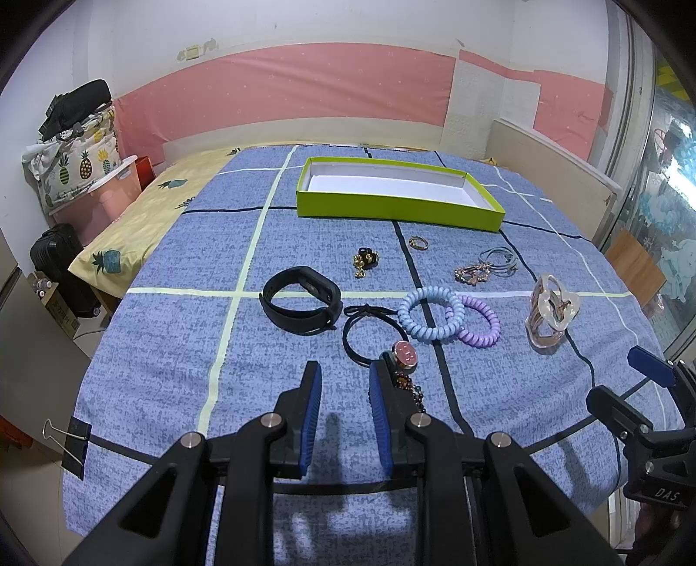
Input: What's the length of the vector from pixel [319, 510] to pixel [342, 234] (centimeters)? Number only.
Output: 25.7
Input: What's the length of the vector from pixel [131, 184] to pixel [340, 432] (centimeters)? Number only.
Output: 154.3
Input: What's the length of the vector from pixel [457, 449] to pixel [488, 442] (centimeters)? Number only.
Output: 1.2
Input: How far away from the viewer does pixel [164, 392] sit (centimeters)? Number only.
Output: 15.1
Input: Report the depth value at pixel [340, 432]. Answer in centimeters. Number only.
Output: 14.6
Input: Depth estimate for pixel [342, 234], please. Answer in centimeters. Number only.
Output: 29.0
